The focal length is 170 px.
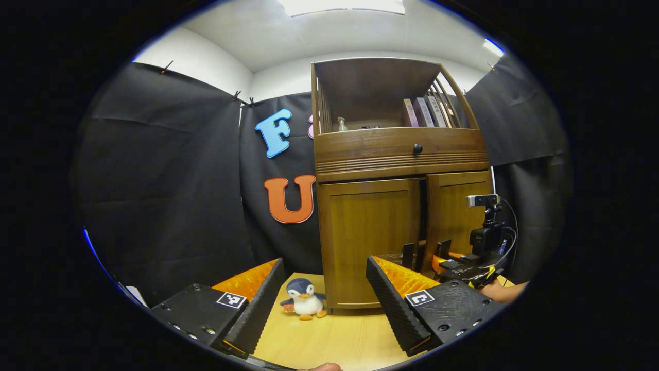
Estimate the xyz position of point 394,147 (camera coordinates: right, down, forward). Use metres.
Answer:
(0.166, -0.113, 0.385)

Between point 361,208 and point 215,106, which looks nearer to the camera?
point 361,208

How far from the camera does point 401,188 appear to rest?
1.244ft

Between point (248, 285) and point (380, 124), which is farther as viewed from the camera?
point (380, 124)

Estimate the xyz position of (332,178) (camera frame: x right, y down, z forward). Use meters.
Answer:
(0.010, -0.024, 0.407)

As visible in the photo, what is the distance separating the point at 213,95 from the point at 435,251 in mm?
1300

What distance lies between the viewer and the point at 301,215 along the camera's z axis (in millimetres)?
852

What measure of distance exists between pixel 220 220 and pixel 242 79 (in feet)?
5.381

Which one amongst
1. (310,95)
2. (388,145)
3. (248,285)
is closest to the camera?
(248,285)

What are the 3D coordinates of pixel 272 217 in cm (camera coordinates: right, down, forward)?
(-32.0, 19.7, 87.6)

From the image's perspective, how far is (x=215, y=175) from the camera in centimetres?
67.8

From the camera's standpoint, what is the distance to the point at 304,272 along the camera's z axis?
86.6 cm

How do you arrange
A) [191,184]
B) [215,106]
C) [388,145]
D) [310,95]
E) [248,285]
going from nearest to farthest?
[248,285], [388,145], [191,184], [215,106], [310,95]

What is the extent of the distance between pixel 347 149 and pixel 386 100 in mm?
584

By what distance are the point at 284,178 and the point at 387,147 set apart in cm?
62.7

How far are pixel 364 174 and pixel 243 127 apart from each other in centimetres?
87.7

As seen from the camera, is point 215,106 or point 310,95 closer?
point 215,106

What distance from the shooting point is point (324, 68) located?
51.8 centimetres

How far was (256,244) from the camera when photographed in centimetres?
85.6

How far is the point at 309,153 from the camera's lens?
0.878 metres

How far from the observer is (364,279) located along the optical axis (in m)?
0.405

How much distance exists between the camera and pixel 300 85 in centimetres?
118.3
